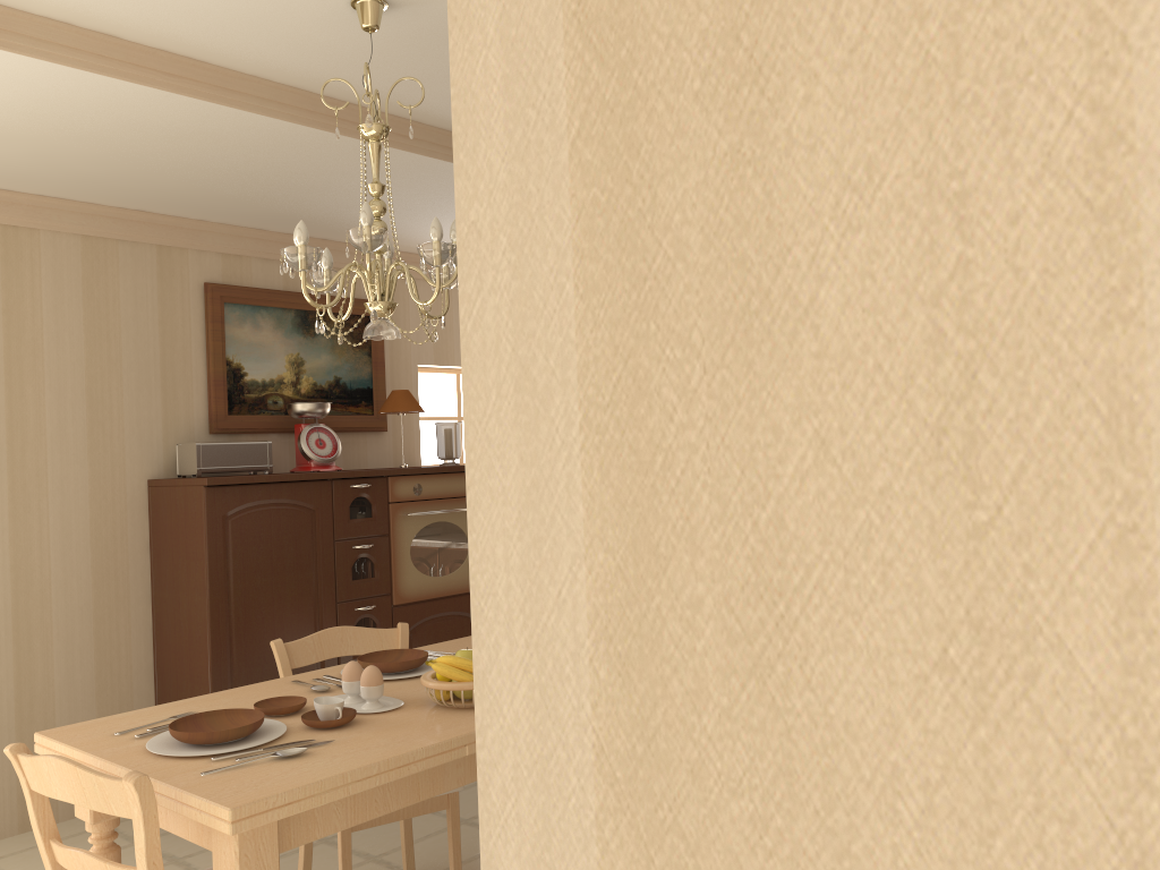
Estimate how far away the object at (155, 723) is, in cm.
243.0
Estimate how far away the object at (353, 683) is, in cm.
256.3
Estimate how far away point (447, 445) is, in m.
5.040
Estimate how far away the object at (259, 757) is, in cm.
207.4
